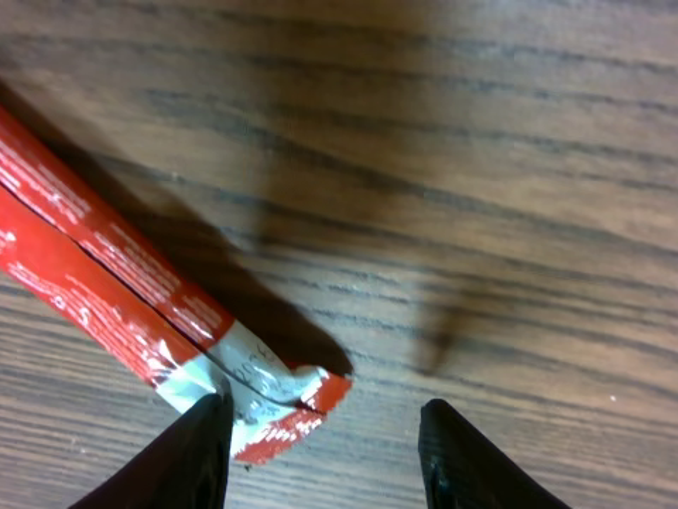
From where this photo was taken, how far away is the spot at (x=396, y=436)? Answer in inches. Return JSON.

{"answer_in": 4.5}

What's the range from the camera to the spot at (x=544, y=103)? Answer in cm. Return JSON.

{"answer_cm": 7.8}

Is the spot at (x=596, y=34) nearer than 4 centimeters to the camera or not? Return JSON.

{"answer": false}

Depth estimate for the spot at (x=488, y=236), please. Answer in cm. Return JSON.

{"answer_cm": 9.0}

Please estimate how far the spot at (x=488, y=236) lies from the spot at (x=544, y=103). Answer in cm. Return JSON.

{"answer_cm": 2.6}

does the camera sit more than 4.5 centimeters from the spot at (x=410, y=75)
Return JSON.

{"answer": true}

